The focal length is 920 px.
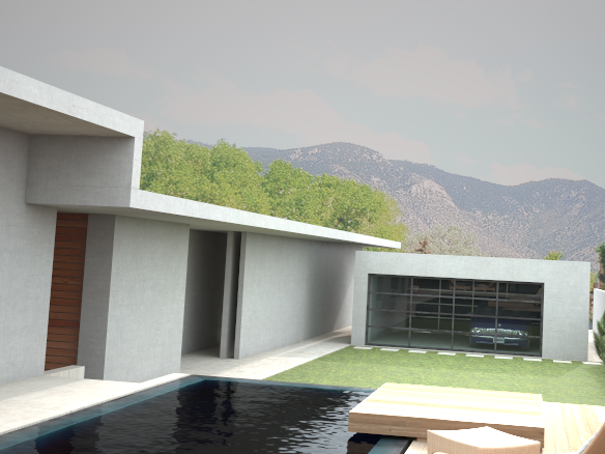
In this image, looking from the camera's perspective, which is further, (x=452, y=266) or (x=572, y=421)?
(x=452, y=266)

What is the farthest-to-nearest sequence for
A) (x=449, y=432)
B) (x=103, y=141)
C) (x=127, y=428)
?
(x=103, y=141)
(x=127, y=428)
(x=449, y=432)

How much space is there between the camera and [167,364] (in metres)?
17.5

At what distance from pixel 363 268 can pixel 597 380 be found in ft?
27.6

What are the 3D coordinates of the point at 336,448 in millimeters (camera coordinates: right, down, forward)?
(333, 2141, 9009)

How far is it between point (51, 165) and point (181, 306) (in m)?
6.29

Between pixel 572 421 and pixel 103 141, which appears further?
pixel 103 141

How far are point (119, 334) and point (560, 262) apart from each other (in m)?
14.7

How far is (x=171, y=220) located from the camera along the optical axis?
53.8 ft

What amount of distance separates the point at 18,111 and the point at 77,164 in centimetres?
198

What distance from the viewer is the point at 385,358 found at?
78.4ft

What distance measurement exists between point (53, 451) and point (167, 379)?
190 inches

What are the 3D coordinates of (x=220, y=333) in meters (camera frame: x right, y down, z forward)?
(-2.19, 2.83, 24.92)

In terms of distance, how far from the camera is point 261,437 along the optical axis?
9389 millimetres

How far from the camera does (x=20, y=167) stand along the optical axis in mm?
12258

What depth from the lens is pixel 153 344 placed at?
16864mm

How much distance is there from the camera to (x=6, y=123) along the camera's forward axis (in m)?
11.5

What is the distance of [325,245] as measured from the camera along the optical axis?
1189 inches

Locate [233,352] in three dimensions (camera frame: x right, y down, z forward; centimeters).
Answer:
(-165, 303, 2249)

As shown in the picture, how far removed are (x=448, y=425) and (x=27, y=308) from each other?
6.18 metres

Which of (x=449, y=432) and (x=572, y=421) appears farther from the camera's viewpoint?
(x=572, y=421)

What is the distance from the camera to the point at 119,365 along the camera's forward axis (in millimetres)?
15532

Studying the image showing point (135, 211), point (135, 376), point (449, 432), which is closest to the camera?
point (449, 432)
